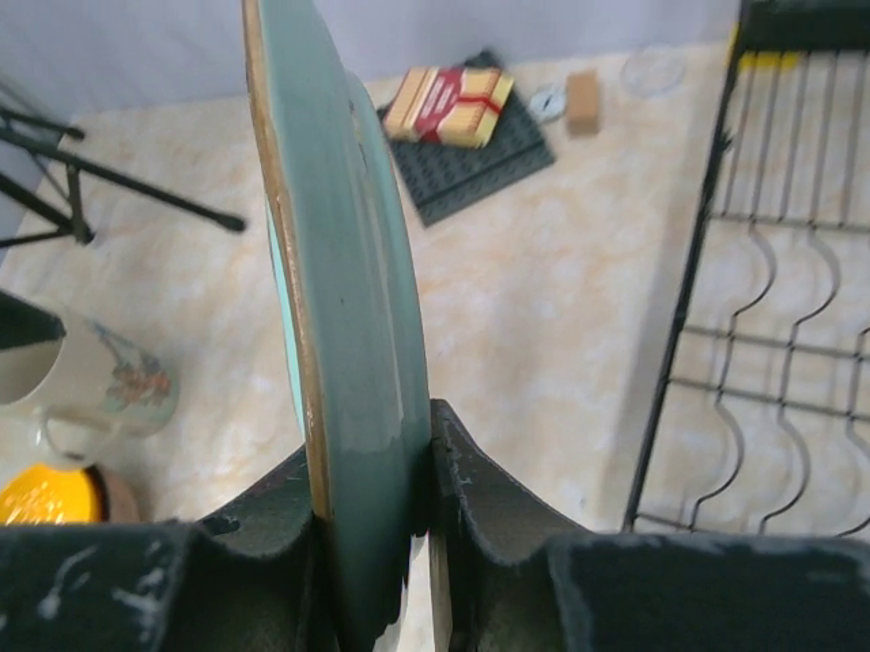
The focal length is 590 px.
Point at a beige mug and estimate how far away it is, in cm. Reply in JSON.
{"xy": [86, 381], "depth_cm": 44.6}
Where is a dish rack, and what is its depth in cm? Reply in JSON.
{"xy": [817, 431], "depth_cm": 36.3}
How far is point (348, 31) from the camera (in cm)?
57.6
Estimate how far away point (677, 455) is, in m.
0.388
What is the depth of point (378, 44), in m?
0.583
